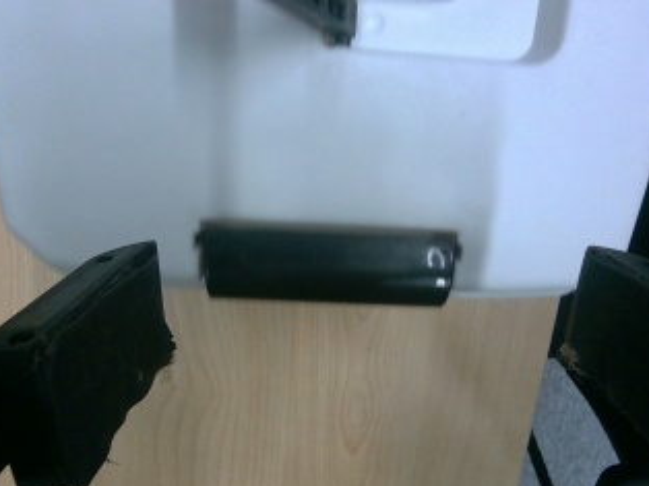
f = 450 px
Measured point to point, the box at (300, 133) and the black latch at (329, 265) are 3.5cm apart.
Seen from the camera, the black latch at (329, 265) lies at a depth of 12.0cm.
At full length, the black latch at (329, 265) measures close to 6.9cm.
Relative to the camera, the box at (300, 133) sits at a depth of 11.5cm.
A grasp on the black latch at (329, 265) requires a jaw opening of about 2.0cm.
